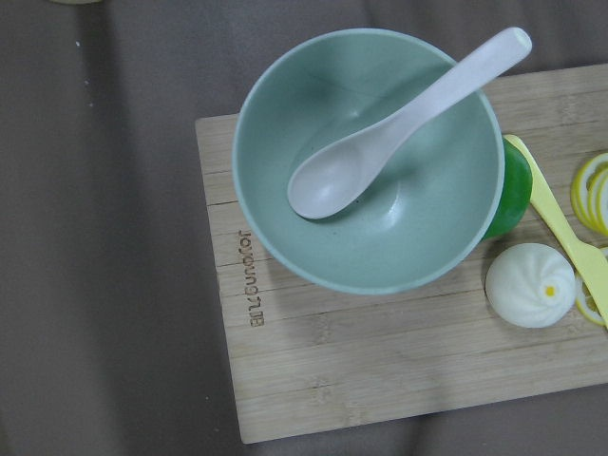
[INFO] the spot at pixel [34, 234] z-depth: 325 millimeters
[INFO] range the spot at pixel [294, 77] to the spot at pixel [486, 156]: 109 millimeters
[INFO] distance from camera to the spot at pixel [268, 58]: 335 millimeters
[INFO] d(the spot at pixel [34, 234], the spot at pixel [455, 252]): 295 millimeters
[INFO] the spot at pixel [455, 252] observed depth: 218 millimeters
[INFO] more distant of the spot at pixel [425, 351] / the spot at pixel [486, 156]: the spot at pixel [425, 351]
